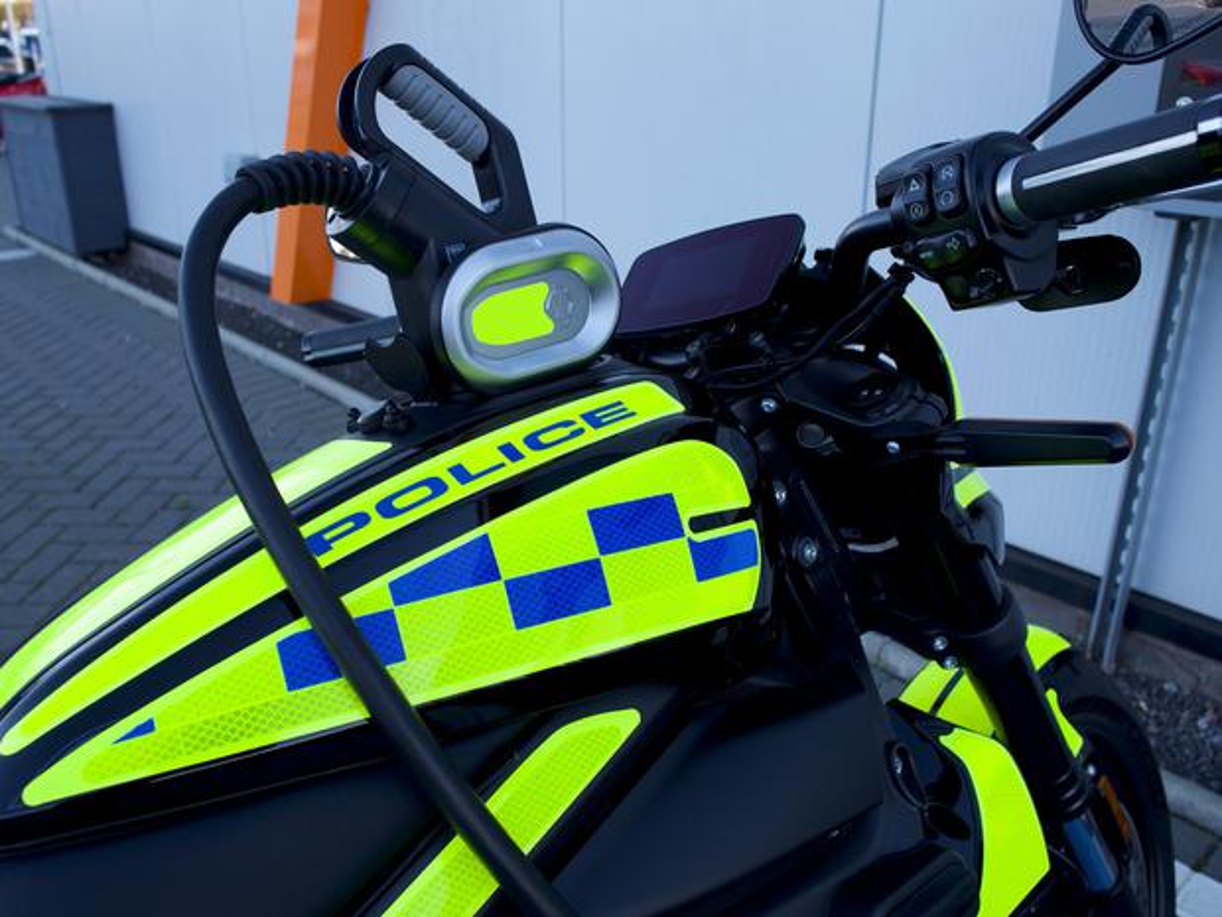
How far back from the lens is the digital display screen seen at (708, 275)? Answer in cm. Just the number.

108.3

